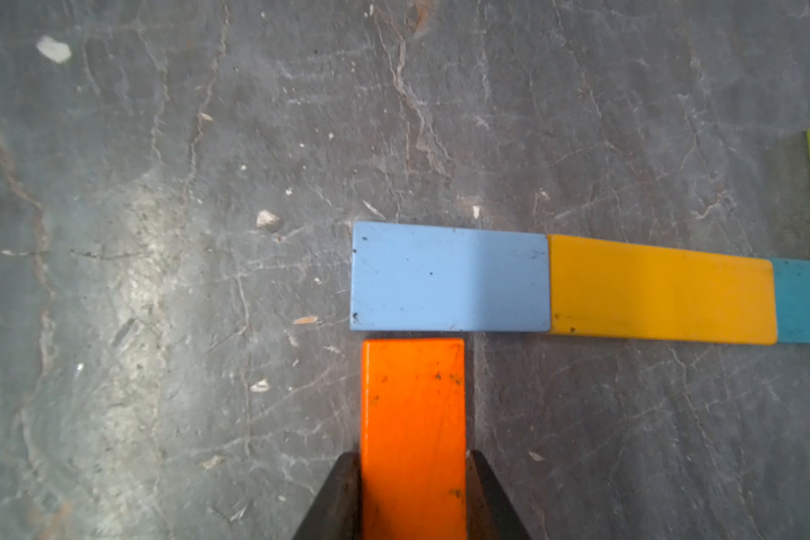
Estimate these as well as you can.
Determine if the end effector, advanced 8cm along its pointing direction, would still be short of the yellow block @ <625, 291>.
No

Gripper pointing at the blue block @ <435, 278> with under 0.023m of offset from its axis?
No

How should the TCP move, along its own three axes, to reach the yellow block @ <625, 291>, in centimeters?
Right: 6.8cm, up: 3.9cm, forward: 3.4cm

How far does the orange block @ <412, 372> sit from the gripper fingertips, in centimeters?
3.0cm

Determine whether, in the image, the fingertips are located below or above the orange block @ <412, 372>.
Below

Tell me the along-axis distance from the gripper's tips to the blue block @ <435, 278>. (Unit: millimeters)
25mm

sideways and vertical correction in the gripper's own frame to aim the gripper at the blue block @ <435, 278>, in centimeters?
Right: 0.6cm, up: 4.8cm

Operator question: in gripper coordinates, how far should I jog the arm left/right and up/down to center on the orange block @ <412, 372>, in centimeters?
Left: 0.1cm, up: 2.8cm

